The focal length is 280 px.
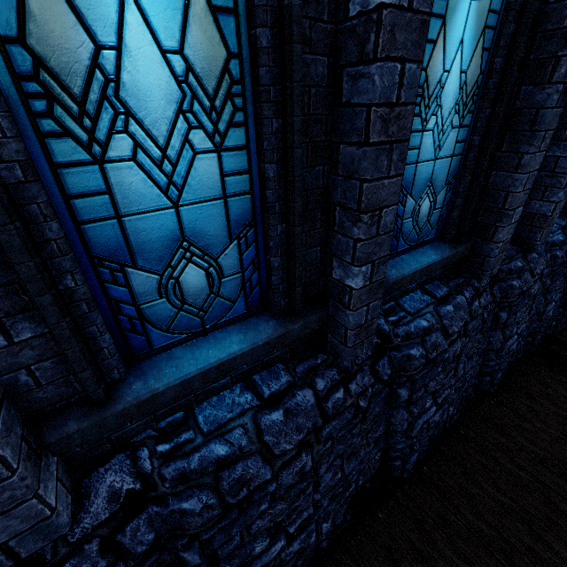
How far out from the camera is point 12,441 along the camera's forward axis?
1615 millimetres

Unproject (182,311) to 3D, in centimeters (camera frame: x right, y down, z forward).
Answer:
(-81, 22, 228)

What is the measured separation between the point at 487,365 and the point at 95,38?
7422mm

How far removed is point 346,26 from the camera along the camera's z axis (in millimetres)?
1888

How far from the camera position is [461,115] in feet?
10.7

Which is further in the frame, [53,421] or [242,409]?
[242,409]

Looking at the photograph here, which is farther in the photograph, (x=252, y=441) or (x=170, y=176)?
(x=252, y=441)

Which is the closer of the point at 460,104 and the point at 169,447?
the point at 169,447

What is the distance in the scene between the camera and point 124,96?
1537mm

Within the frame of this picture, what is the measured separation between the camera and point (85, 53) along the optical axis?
1.39 meters

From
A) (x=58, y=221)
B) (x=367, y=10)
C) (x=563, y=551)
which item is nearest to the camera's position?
(x=58, y=221)

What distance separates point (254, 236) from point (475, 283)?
13.8 feet

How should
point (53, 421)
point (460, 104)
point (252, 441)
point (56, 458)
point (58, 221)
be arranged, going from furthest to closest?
point (460, 104) > point (252, 441) > point (56, 458) > point (53, 421) > point (58, 221)

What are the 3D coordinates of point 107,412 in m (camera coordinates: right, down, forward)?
(-1.25, 0.92, 2.01)

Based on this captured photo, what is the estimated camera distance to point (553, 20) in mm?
3090

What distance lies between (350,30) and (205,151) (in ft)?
4.10

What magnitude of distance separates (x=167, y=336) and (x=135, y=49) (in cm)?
185

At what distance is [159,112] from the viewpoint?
1652mm

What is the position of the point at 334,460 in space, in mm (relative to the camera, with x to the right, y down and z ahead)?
(625, 2169, 3479)

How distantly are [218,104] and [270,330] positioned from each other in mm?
1835

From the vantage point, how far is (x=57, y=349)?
1.80m

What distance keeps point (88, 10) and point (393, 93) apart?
1.77 metres

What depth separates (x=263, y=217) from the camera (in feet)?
7.68
